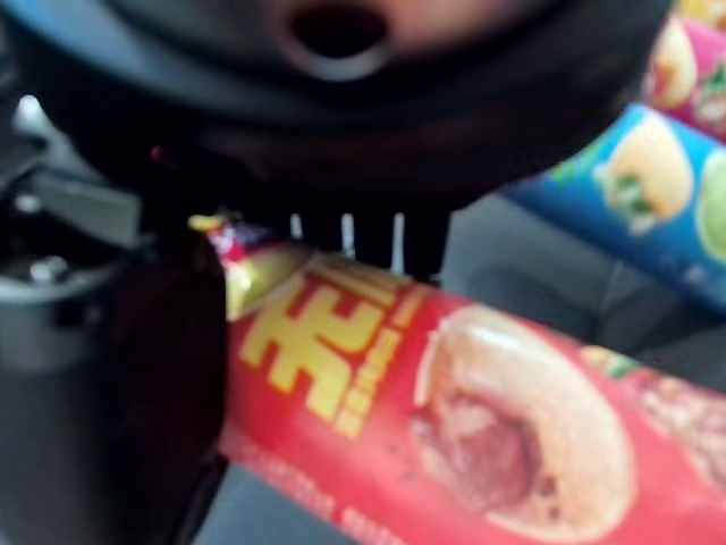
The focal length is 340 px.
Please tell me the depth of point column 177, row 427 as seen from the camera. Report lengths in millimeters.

approximately 66 millimeters

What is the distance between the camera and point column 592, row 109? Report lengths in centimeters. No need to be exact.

approximately 5 centimeters

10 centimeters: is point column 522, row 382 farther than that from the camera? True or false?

false

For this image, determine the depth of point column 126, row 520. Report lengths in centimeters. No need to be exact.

approximately 6 centimeters

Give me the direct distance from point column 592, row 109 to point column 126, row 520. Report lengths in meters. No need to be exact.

approximately 0.10 meters

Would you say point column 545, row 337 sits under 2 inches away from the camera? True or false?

false

